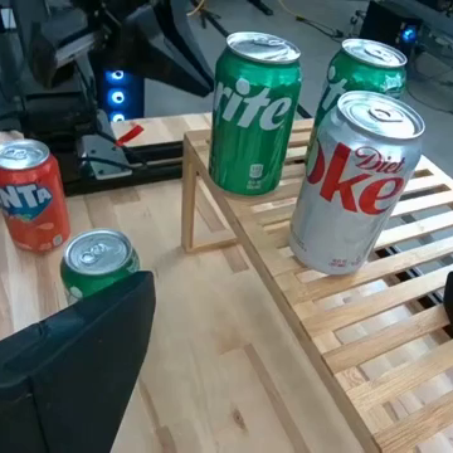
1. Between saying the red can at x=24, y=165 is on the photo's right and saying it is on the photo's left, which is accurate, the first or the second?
the second
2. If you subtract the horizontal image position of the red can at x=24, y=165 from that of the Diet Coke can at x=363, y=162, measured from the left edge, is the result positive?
yes
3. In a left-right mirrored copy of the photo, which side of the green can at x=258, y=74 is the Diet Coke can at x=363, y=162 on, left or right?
left
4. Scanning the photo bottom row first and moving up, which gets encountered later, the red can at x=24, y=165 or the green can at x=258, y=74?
the green can
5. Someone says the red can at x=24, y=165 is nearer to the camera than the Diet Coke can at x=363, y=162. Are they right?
no
